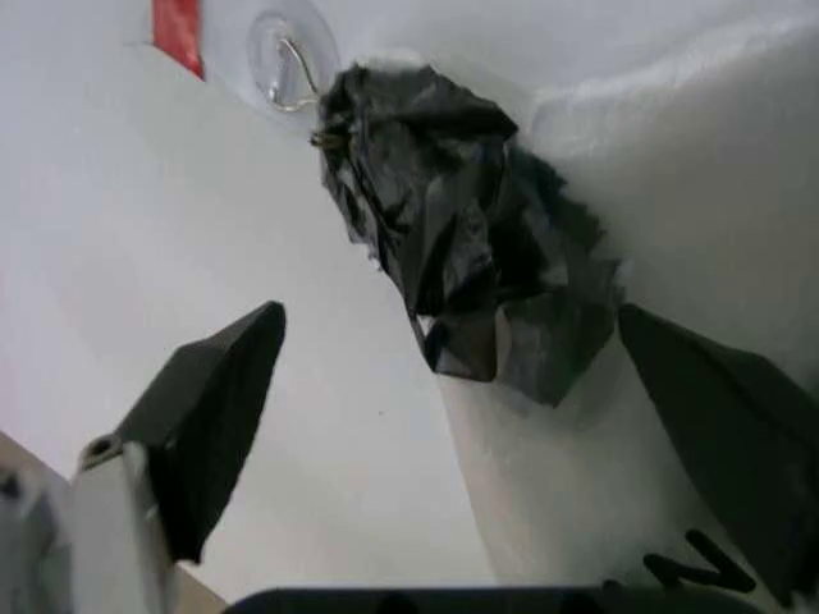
Query: I'm about to grab the garbage bag @ <462, 216>. How wide is it?
Result: Close to 2.4 in.
